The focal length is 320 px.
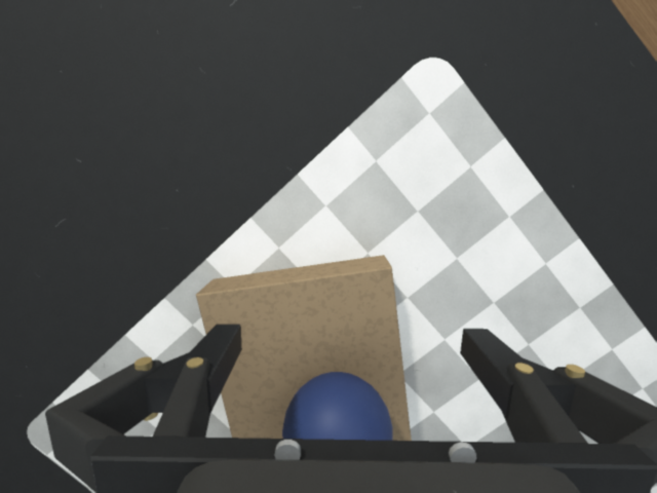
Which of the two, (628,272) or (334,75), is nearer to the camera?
(334,75)

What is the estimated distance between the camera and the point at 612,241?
7.99 inches

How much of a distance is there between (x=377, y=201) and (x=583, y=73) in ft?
0.442

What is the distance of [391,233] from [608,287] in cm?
14.6

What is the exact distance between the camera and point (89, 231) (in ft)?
0.674

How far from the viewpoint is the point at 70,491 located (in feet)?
0.823

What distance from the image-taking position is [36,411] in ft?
0.772

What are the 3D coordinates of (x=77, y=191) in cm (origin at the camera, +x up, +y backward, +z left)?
(3.4, -20.0, 15.5)

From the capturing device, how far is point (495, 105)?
186 millimetres

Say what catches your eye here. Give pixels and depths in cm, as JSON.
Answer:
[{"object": "box", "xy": [307, 338], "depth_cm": 18.8}, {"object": "ball", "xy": [337, 410], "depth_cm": 14.8}]

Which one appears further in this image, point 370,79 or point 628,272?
point 628,272

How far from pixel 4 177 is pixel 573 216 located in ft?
1.153

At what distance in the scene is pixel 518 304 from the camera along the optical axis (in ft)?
0.697

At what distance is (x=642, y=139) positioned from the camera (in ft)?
0.621

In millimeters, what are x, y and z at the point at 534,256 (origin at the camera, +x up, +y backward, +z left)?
(-6, -205, -131)

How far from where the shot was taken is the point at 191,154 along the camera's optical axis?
7.65 inches

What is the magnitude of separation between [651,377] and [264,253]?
0.279 m
